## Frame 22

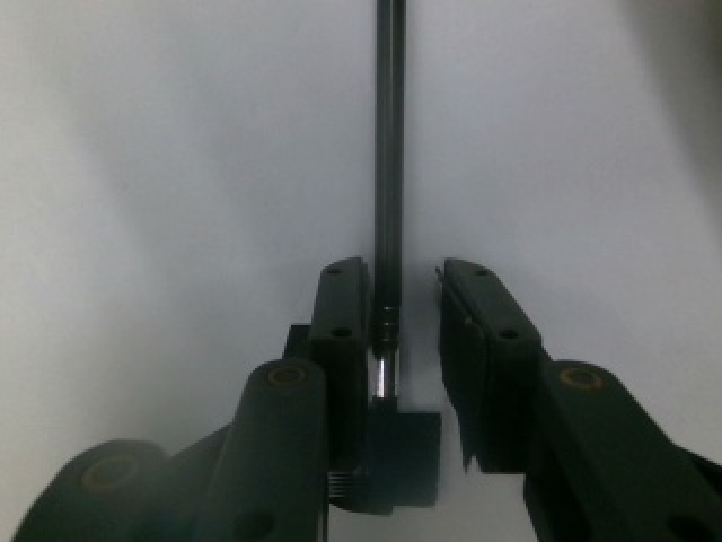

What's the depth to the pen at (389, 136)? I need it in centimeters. roughly 10.2 cm
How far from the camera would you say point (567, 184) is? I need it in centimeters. roughly 10.4 cm
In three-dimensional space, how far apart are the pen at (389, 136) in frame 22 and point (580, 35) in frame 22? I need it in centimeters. roughly 4.4 cm
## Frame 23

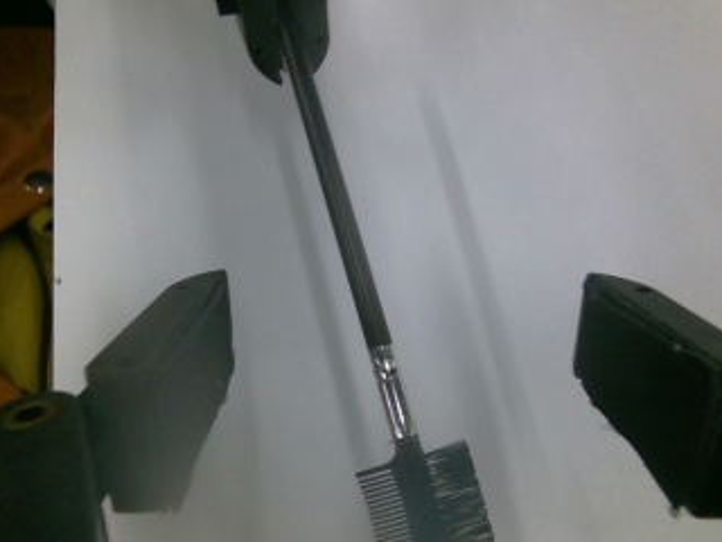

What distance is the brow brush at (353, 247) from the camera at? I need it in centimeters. roughly 11.4 cm
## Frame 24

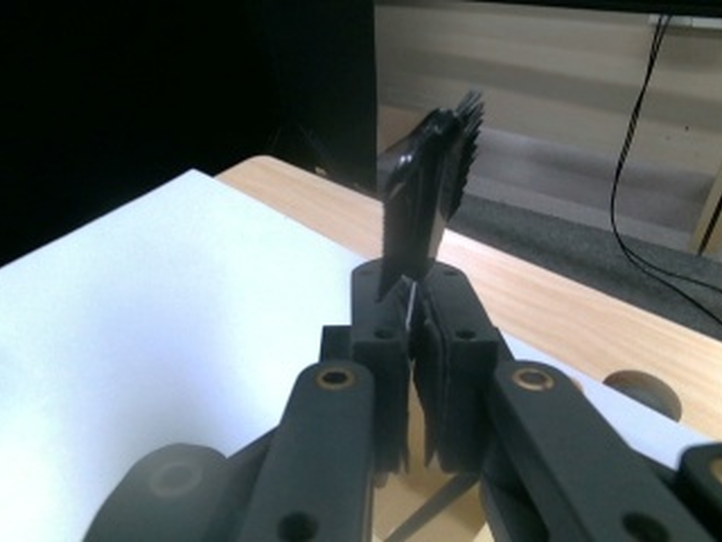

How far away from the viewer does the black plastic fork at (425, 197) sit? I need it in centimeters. roughly 7.9 cm
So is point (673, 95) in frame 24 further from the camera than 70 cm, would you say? yes
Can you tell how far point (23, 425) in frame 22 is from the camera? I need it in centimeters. roughly 12.1 cm
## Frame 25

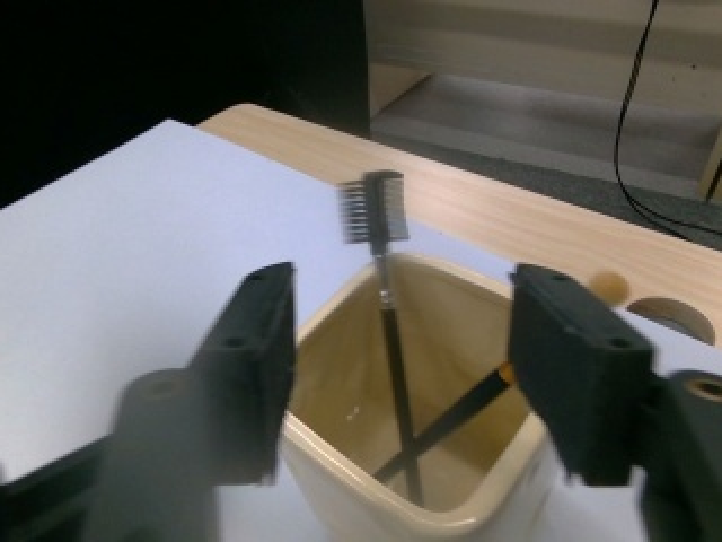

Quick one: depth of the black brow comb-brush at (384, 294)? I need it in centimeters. roughly 18.4 cm
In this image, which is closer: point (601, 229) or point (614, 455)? point (614, 455)
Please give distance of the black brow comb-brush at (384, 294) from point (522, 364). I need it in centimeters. roughly 9.2 cm
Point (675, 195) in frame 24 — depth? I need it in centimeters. roughly 139.8 cm
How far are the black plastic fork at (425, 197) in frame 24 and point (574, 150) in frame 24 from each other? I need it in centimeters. roughly 162.8 cm
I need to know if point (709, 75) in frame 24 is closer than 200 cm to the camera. yes
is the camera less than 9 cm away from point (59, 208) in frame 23 no
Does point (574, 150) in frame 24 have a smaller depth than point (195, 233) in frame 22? no
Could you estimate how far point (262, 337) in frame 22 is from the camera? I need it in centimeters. roughly 11.4 cm
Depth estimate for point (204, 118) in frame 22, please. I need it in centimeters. roughly 10.6 cm
